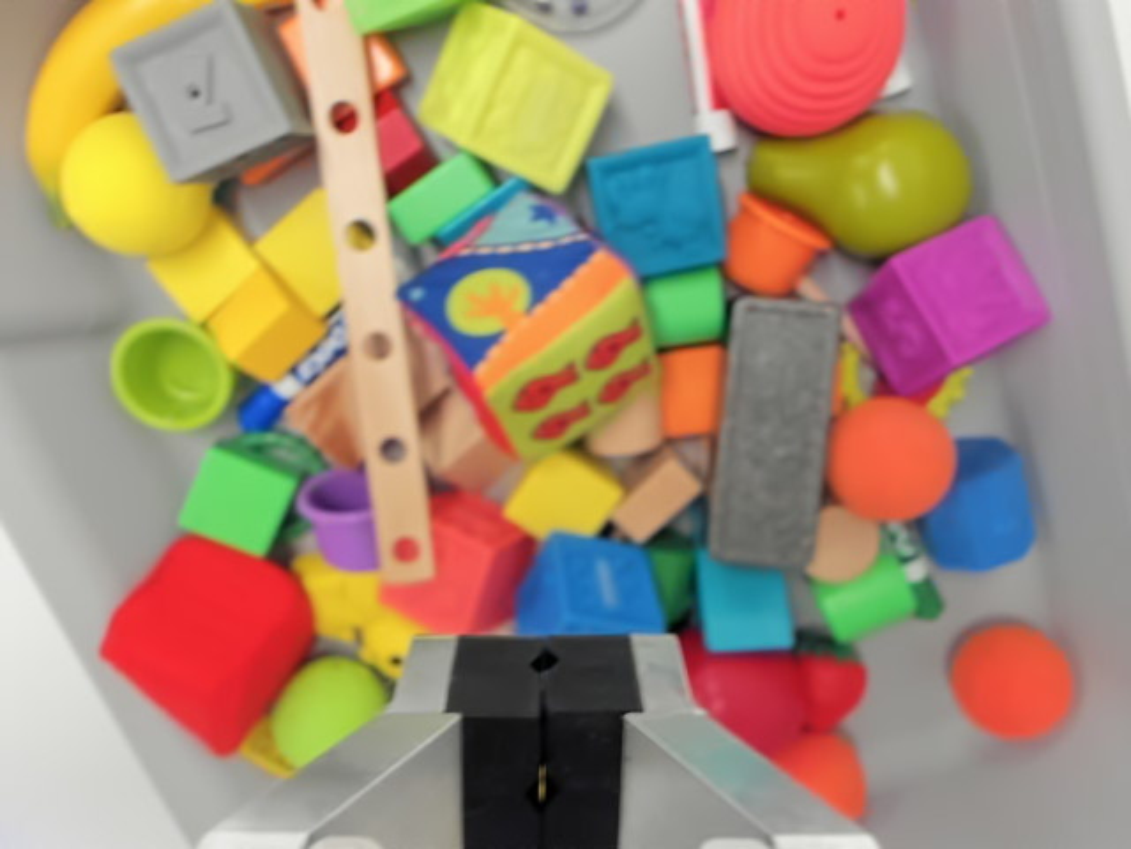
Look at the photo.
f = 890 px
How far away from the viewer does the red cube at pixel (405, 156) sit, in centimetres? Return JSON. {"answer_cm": 40.5}
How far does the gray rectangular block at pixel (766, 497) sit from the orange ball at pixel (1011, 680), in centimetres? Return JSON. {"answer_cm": 17.8}
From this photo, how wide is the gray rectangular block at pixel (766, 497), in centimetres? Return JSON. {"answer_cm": 5.0}
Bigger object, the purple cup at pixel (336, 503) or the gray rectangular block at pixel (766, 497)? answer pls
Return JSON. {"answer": "gray rectangular block"}
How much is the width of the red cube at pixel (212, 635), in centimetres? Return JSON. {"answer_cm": 8.8}
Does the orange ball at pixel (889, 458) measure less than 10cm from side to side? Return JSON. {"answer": true}
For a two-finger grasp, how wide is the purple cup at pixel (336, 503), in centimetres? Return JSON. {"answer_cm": 3.1}
